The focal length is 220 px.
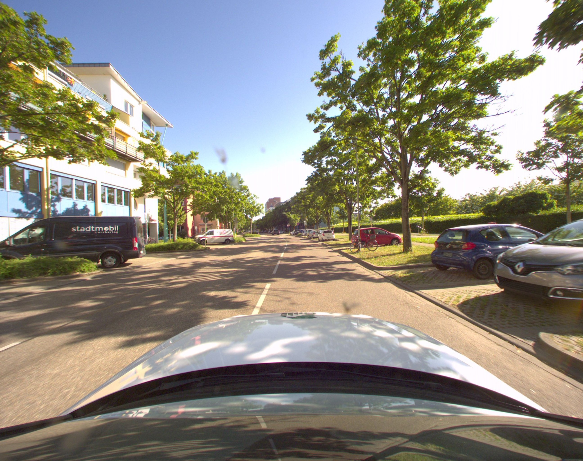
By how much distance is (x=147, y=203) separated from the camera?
3138 centimetres

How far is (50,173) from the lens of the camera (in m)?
15.6

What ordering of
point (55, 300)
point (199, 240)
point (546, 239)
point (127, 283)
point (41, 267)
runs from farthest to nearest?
point (199, 240) → point (41, 267) → point (127, 283) → point (55, 300) → point (546, 239)

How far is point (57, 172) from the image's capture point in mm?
16225

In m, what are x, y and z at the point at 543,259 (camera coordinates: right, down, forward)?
(4.29, 0.52, 3.78)

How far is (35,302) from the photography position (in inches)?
213

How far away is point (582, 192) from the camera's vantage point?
86.3ft

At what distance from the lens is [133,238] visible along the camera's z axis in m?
10.7

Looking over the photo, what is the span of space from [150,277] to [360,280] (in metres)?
7.33

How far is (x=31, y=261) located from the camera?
8.13 metres

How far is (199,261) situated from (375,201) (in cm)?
2550

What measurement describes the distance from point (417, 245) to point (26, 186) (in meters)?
25.4

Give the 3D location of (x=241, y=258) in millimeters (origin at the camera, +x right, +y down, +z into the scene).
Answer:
(-3090, 1681, 12460)

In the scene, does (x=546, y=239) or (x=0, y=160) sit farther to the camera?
(x=0, y=160)

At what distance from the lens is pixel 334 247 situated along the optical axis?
18.8 meters

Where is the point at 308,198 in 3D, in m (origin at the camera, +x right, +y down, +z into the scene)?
(1.80, -4.35, 31.22)

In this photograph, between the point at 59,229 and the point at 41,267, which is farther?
the point at 59,229

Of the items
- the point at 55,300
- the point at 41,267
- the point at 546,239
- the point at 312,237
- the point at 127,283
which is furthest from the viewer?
the point at 312,237

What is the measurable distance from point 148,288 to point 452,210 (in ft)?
171

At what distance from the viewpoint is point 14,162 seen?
842 cm

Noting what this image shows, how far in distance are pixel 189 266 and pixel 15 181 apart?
16.3 metres

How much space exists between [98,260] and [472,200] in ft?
155

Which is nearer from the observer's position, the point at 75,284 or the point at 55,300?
the point at 55,300
